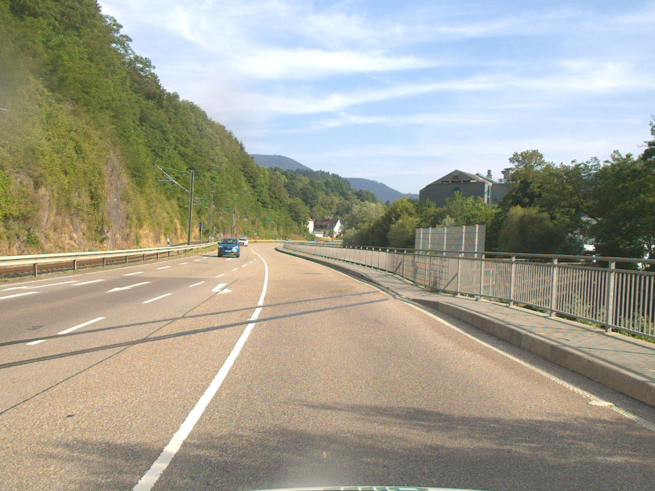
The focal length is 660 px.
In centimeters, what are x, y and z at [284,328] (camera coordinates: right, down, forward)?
(-77, 142, 1194)

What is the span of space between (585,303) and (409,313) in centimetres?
418

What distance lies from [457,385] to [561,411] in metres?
1.37

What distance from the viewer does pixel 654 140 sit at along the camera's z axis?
54.3m

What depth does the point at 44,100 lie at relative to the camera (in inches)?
1923

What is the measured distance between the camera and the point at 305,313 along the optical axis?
1464cm

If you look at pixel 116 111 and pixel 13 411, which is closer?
pixel 13 411

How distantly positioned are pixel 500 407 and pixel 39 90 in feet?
170

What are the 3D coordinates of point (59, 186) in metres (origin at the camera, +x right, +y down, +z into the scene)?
(-18.15, -3.79, 45.11)

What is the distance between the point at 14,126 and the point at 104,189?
1365cm

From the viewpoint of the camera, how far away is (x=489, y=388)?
7.22 m

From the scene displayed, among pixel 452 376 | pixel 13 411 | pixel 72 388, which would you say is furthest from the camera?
pixel 452 376

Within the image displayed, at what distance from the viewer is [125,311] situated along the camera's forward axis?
46.0ft

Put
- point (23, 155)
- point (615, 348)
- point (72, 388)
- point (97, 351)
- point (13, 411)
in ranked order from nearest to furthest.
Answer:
point (13, 411) < point (72, 388) < point (615, 348) < point (97, 351) < point (23, 155)

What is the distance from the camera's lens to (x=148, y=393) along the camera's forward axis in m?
6.95

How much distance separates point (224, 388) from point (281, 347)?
2880 mm

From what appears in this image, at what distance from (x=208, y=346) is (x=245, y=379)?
8.29 ft

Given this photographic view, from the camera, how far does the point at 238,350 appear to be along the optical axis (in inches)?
377

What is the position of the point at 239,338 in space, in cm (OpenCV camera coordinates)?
(-141, 144, 1069)

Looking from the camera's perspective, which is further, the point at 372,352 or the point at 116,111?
the point at 116,111

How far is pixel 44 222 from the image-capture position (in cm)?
4202

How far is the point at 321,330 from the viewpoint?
38.4 feet

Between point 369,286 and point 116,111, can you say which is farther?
point 116,111
